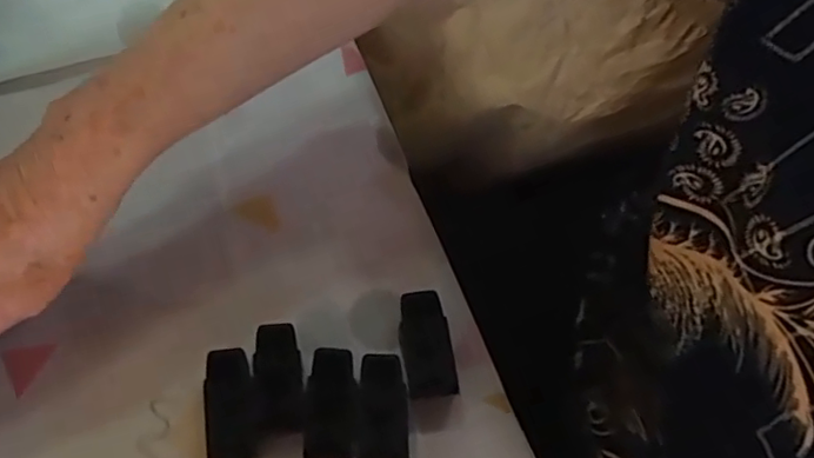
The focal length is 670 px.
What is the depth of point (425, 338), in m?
0.315
